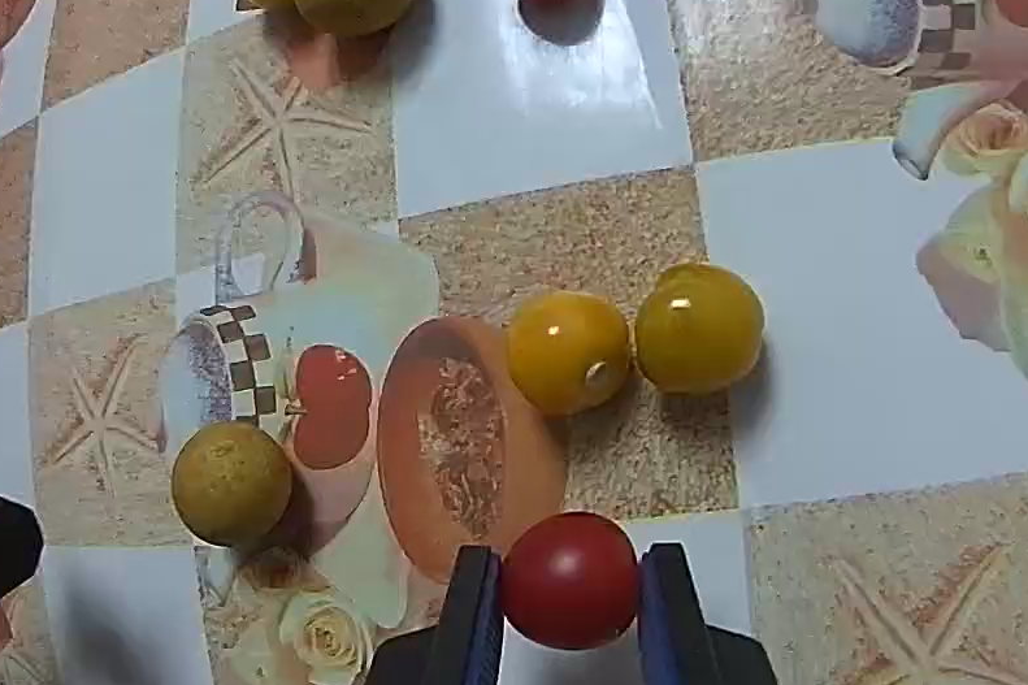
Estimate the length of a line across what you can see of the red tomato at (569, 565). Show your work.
Physical size ≈ 2.1 cm
Endpoints: (569, 512), (569, 650)
Size in the image = 650 - 512 = 138 px
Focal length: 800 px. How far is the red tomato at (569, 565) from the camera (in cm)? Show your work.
Depth = focal length × physical size / size in the image = 800 × 2.1 / 138 = 12.2 cm
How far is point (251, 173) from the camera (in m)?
0.17
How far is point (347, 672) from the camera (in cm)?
16.0
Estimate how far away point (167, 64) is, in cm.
18.7
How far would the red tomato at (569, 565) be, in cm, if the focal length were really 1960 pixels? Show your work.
Depth = focal length × physical size / size in the image = 1960 × 2.1 / 138 = 29.8 cm
